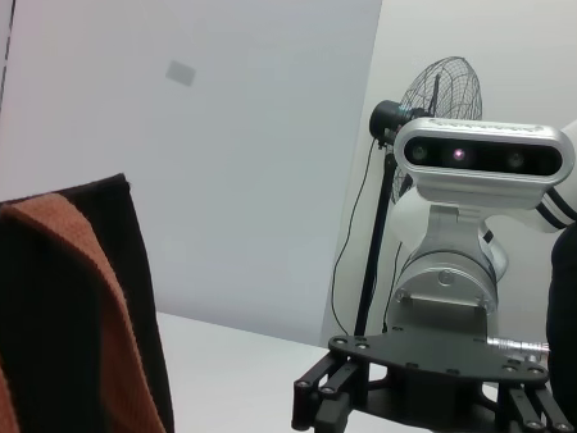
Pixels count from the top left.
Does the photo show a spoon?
Nope
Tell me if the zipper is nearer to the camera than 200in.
I can't find the zipper in this picture.
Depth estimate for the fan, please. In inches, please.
92.2in
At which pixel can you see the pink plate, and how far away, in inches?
I can't find the pink plate in this picture.
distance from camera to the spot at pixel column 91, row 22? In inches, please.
33.7in
